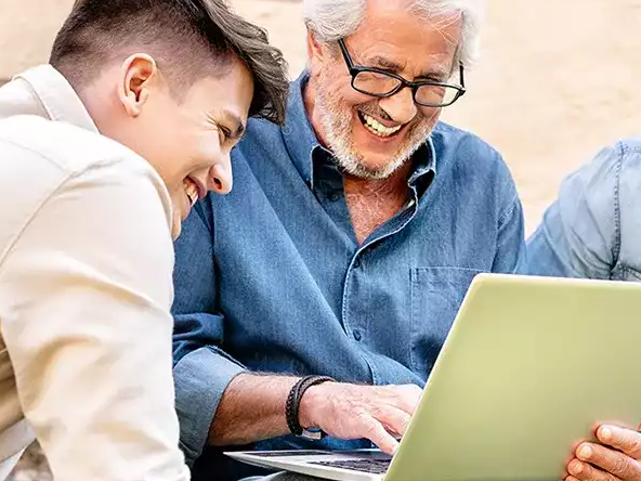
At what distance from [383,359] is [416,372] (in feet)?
0.29

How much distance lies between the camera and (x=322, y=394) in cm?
233

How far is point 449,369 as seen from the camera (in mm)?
2044

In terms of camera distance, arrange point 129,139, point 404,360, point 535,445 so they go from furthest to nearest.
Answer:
point 404,360 → point 535,445 → point 129,139

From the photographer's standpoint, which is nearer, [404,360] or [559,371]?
[559,371]

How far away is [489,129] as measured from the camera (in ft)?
15.1

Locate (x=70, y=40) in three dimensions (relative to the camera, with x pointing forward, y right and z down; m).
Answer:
(2.04, -0.36, -0.29)

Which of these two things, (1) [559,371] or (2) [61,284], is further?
(1) [559,371]

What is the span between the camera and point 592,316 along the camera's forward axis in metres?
2.14

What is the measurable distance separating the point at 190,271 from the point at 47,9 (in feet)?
6.24

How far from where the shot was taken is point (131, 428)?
153 cm

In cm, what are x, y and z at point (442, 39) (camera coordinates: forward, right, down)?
(276, 24, -39)

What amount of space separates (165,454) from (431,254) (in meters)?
1.31

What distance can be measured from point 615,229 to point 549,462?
1.06 metres

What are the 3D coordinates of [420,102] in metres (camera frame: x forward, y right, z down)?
(2.75, 0.20, -0.27)

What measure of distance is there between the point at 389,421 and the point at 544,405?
24 cm

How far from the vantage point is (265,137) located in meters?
2.78

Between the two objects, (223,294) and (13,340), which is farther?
(223,294)

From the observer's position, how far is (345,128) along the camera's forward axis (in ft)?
9.01

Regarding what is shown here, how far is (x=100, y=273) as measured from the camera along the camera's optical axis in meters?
1.52

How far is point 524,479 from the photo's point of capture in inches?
91.9

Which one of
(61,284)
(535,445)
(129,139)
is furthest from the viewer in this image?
(535,445)

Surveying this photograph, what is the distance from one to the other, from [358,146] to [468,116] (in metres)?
1.89
